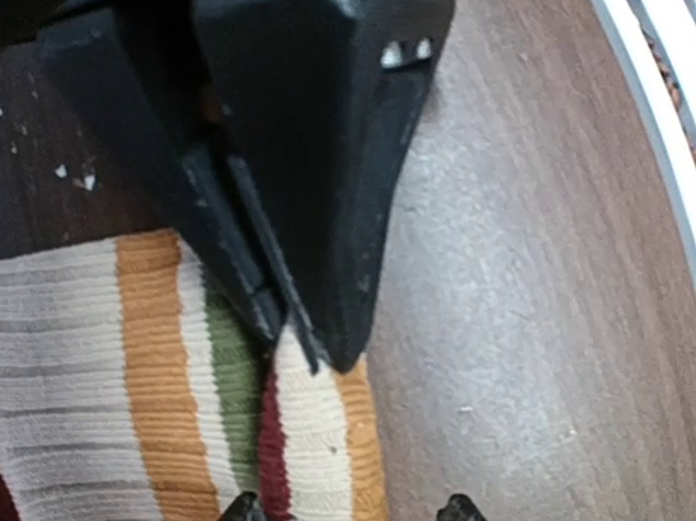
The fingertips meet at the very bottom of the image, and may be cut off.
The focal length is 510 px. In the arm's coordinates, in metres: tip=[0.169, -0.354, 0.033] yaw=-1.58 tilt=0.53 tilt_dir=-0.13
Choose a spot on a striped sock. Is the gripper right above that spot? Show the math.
Striped sock: pixel (56, 405)
Spot straight below the gripper: (352, 518)
Error right in the picture: about -0.072 m
Error up in the picture: about 0.016 m
Picture right, in the arm's axes = (cos(yaw), sin(yaw)) = (cos(-1.58), sin(-1.58)) = (-0.009, -1.000)
Picture up, in the arm's axes = (-sin(yaw), cos(yaw)) = (1.000, -0.009)
Move = error right * picture right + error up * picture up = -0.072 * (-0.009, -1.000) + 0.016 * (1.000, -0.009) = (0.017, 0.072) m
Target = tip + move = (0.169, -0.354) + (0.017, 0.072) = (0.186, -0.282) m
Length of the move = sqrt(0.017^2 + 0.072^2) = 0.074 m
Lined up (within 0.02 m)? 0.074 >= 0.02, so no
